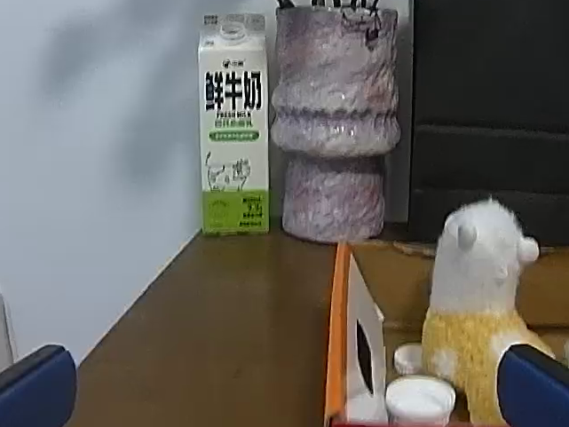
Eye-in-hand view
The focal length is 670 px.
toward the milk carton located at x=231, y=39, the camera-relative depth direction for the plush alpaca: farther
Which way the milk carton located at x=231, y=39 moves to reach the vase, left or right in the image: right.
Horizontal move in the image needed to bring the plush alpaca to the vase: left.
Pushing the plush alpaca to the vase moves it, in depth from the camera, farther
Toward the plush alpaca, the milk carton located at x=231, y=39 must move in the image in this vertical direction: down.
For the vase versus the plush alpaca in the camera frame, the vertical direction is up.
